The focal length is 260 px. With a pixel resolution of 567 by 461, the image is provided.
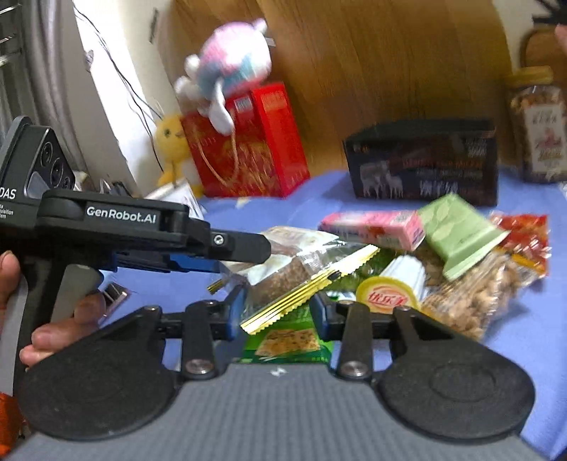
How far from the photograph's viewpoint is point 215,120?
39.5cm

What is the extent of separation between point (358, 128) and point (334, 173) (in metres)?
0.095

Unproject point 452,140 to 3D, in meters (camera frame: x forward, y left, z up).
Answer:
(0.208, -0.176, 0.085)

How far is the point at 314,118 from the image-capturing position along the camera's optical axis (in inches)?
18.36

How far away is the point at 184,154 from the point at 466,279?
20.97 inches

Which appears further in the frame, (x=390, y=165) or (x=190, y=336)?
(x=390, y=165)

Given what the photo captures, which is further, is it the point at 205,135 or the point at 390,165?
the point at 205,135

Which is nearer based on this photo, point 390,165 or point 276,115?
point 390,165

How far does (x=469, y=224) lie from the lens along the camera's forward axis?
0.544ft

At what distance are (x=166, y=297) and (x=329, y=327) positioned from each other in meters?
0.253

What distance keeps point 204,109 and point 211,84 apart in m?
0.069

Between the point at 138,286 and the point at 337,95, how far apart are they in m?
0.447

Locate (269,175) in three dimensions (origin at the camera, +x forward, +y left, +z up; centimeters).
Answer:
(43.7, 0.9, 8.6)

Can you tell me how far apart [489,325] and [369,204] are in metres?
0.217

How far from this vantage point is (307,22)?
0.357 meters

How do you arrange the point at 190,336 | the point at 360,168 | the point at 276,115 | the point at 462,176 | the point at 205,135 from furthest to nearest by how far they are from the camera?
the point at 205,135 > the point at 276,115 > the point at 360,168 > the point at 462,176 > the point at 190,336

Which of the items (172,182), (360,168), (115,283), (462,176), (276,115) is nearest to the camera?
(462,176)

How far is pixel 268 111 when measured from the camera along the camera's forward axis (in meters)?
0.395

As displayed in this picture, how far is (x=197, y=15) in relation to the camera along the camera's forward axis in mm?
432

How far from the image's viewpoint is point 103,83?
56.4 cm

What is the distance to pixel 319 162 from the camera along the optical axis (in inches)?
19.82

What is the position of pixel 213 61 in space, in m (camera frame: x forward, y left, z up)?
(0.347, 0.097, 0.258)

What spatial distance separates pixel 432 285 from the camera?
158mm
